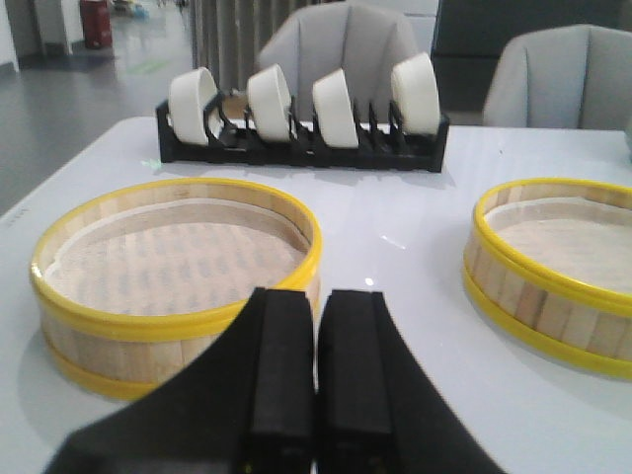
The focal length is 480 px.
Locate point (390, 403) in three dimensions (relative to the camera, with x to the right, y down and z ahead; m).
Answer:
(0.012, 0.030, 0.077)

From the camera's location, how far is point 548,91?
102.8 centimetres

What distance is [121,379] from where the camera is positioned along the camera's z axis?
0.32 m

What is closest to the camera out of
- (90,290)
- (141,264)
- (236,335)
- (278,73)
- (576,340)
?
(236,335)

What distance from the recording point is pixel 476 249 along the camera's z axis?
0.42 m

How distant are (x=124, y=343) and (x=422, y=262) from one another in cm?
29.0

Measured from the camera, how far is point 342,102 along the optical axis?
0.66 meters

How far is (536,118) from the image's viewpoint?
1.02 meters

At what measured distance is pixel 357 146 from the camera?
2.269 ft

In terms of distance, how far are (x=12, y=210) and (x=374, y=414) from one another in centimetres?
59.5

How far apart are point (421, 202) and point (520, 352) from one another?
0.26 metres

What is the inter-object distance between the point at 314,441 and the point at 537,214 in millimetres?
497

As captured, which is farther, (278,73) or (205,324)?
(278,73)

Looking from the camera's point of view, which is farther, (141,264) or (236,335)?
(141,264)

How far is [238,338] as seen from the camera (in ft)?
0.30

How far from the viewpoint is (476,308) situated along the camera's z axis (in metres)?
0.42

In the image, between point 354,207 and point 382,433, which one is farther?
point 354,207

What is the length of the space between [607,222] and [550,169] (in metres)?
0.24

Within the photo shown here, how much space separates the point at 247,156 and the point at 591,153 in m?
0.56

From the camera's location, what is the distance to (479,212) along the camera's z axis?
0.44 m

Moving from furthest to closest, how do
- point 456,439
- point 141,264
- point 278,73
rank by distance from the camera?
point 278,73 → point 141,264 → point 456,439

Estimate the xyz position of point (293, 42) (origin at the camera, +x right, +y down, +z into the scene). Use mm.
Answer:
(-69, -517, 1459)

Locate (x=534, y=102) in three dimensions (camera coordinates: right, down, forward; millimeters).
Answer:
(457, -237, 1024)
